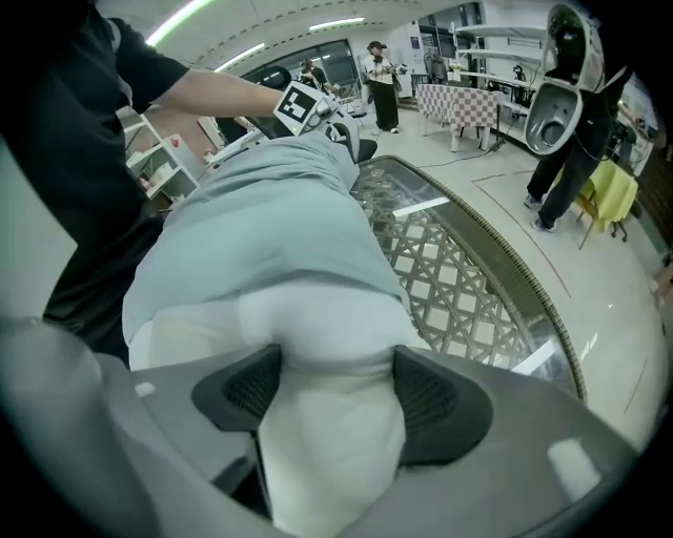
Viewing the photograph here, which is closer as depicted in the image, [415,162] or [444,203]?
[444,203]

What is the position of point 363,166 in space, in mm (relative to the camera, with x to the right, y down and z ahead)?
(70, -264, 361)

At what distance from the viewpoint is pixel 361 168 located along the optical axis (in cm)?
36.0

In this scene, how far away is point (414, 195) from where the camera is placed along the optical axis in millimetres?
270

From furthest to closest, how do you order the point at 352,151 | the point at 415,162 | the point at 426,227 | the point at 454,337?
the point at 415,162, the point at 352,151, the point at 426,227, the point at 454,337

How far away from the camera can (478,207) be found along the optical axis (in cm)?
94.0

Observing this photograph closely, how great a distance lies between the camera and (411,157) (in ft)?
5.07

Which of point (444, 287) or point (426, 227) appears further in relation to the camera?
point (426, 227)

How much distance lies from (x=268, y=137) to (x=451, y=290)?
1200 mm

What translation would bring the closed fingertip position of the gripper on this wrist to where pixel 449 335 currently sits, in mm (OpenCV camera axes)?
(133, 20, 39)

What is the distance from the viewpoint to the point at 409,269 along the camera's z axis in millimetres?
203

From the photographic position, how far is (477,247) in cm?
17.9

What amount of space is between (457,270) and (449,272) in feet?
0.04

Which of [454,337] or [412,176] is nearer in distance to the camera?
[454,337]

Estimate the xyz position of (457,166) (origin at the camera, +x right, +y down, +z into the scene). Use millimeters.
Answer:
(1283, -1084, 1245)

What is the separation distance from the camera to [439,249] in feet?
0.66

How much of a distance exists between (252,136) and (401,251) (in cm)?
153.5

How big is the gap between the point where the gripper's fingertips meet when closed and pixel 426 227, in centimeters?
22.8

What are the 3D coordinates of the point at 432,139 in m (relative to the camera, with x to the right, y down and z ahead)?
(1.397, -1.883, 1.687)

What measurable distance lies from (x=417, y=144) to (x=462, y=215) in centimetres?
238.3

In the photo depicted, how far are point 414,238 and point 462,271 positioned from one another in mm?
84

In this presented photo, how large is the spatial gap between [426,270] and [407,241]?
0.185 ft

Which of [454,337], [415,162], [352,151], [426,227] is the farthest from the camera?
[415,162]

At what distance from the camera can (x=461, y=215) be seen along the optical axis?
8.23 inches

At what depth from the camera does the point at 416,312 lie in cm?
17.2
